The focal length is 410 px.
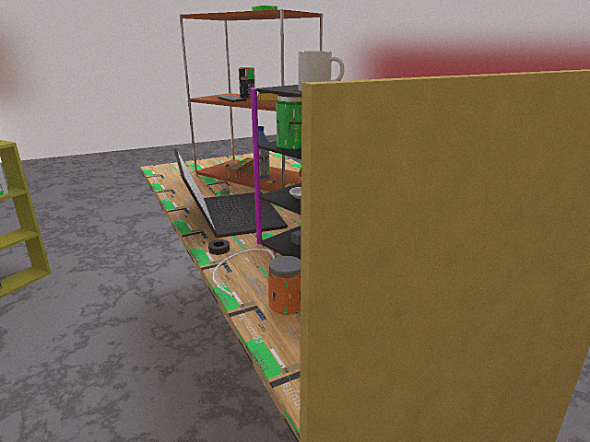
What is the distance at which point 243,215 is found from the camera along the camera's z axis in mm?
1388

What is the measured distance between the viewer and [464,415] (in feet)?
2.538

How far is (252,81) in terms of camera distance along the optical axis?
1712mm

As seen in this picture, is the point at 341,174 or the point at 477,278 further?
the point at 477,278

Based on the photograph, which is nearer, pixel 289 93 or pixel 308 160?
pixel 308 160

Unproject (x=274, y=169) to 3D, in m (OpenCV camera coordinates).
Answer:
(-0.095, -0.234, 1.886)

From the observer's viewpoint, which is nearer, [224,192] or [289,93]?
[289,93]

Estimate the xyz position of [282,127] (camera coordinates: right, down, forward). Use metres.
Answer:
(-0.031, -0.234, 1.029)

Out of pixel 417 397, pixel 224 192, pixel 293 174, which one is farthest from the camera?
pixel 293 174

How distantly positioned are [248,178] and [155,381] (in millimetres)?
911

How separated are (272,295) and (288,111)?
44.3 cm

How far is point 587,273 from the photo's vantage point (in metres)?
0.797

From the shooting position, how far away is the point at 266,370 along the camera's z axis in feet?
2.467

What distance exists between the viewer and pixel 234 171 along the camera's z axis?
1.763 m

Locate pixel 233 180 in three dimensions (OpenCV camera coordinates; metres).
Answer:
(-0.260, -0.170, 1.749)

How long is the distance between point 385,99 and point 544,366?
0.736m

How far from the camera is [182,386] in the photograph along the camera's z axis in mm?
1631

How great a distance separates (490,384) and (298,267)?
43.1 cm

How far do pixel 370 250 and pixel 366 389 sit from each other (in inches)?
9.24

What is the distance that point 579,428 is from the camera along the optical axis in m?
1.453

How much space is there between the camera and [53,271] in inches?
96.48

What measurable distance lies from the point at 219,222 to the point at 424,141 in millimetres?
948

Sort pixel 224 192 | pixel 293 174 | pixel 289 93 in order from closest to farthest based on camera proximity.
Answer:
1. pixel 289 93
2. pixel 224 192
3. pixel 293 174
